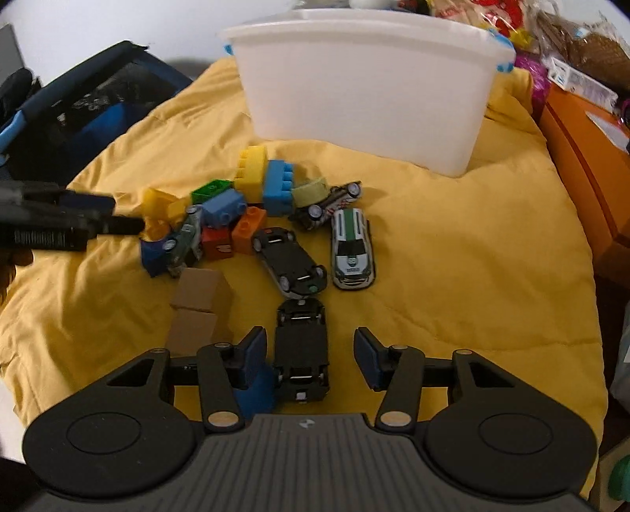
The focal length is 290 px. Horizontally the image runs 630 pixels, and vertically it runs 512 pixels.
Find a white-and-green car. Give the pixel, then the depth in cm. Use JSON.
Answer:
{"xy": [352, 244], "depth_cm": 19.1}

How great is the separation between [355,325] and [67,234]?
18.8 centimetres

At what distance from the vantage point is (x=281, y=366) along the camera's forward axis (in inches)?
5.88

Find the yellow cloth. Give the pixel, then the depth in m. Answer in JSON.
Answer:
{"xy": [452, 256], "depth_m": 0.196}

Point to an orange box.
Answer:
(582, 157)

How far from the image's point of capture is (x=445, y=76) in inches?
7.04

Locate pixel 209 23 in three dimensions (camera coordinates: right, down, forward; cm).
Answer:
(-34.5, -80.3, 68.0)

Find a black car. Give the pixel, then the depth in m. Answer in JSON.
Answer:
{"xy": [289, 259], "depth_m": 0.195}

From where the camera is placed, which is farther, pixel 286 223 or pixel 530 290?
pixel 286 223

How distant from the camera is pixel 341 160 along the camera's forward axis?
0.27m

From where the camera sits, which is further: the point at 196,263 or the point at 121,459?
the point at 196,263

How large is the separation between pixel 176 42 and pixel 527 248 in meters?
1.20

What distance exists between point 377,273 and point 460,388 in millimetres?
133

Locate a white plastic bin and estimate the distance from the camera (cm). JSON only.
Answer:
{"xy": [365, 91], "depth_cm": 22.1}

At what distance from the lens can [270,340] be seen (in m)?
0.18

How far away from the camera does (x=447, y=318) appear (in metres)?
0.17

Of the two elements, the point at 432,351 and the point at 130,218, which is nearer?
the point at 432,351

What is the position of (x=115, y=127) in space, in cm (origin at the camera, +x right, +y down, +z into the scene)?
(-47.8, -33.2, 53.2)

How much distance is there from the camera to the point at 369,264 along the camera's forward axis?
0.19 m

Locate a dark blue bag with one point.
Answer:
[79, 106]

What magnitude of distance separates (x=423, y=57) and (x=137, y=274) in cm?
28.8

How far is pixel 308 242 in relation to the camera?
0.22 m

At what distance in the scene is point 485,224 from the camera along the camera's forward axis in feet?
0.69
